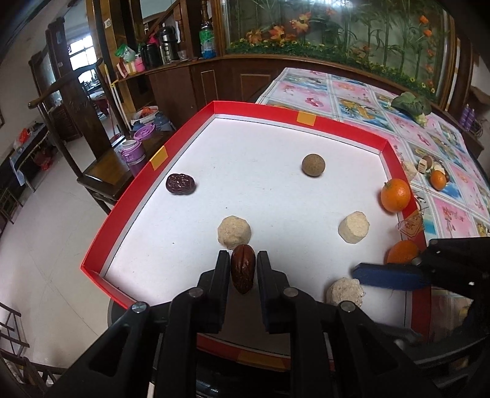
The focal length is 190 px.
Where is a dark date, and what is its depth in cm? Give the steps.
Pixel: (242, 256)
Opposite edges: (243, 244), (243, 294)
Apparent span = 294 − 244 = 50 px
Real span ≈ 3.2 cm
Distance from the camera = focal length × real span ÷ apparent span = 190 × 3.2 ÷ 50 = 12.2 cm
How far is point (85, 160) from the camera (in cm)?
171.2
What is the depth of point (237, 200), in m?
0.162
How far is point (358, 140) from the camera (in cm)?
21.4
